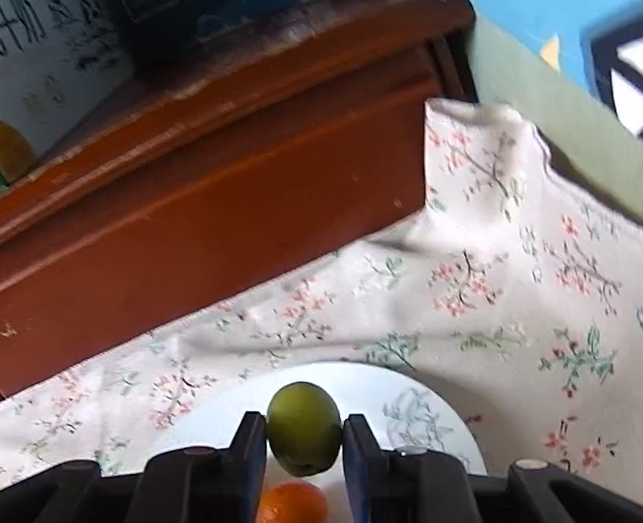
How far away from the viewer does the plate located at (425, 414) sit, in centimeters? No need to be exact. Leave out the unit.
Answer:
26
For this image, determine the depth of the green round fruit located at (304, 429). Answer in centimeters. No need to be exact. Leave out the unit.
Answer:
14
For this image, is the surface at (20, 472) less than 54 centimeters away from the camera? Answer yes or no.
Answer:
Yes.
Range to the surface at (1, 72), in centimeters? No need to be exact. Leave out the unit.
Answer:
34
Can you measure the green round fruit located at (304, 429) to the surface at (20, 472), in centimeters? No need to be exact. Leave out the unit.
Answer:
34
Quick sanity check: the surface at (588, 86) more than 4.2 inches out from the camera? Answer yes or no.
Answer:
Yes.
